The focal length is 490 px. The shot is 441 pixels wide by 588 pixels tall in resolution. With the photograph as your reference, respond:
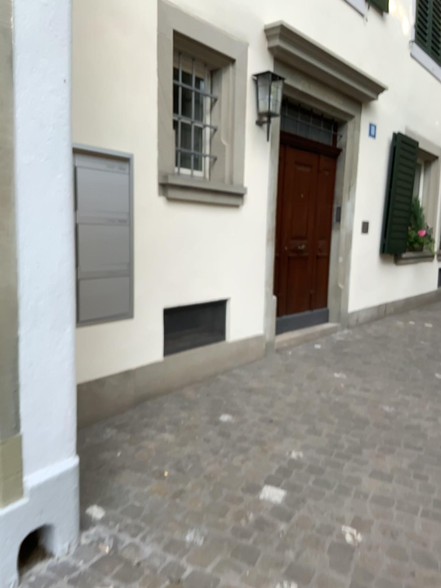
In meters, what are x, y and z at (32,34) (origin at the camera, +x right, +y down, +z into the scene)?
(-0.59, -0.80, 1.56)

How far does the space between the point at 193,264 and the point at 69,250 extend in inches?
74.3

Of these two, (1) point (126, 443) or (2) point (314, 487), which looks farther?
(1) point (126, 443)

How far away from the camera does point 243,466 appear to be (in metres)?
2.61

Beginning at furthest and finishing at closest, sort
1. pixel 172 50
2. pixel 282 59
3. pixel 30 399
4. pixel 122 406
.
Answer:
pixel 282 59 → pixel 172 50 → pixel 122 406 → pixel 30 399

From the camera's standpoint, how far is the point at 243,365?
4289 millimetres

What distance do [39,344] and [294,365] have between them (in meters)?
3.18

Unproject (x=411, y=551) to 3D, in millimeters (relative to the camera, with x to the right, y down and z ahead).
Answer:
(778, 1071, 2002)

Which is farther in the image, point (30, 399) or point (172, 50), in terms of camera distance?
point (172, 50)

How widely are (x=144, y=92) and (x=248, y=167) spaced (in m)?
1.26

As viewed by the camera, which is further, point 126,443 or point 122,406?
point 122,406

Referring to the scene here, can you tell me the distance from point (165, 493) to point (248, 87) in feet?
10.1

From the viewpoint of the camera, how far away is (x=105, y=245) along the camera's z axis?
9.73 ft

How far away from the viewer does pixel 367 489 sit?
2455mm

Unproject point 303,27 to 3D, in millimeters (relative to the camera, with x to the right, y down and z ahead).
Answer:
(761, -2364, 4484)

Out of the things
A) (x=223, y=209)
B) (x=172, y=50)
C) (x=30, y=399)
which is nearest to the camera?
(x=30, y=399)

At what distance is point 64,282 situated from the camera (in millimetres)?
1755

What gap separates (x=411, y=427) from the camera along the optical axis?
3.27 meters

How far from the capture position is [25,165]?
1.57m

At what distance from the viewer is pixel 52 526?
1.76 meters

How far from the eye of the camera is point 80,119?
270 cm

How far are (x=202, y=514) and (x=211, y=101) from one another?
290 centimetres

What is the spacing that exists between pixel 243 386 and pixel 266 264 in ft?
3.68
